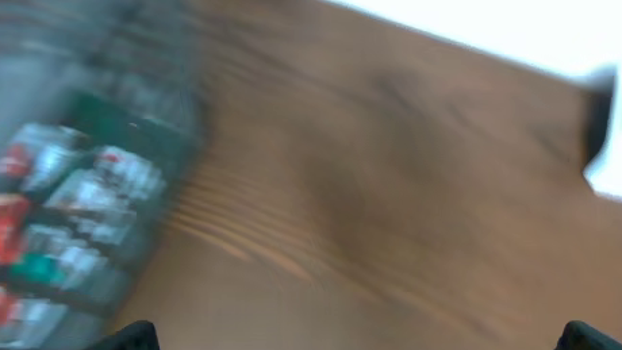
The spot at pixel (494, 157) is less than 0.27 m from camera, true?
No.
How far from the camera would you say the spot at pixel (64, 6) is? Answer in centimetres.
41.0 cm, roughly.
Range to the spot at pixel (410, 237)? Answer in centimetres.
44.6 cm or so.
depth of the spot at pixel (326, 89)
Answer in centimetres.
52.2 cm.
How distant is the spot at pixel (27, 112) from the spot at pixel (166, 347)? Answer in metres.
Just about 0.262 m.
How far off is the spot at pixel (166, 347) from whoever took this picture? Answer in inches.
Depth: 15.7 in.
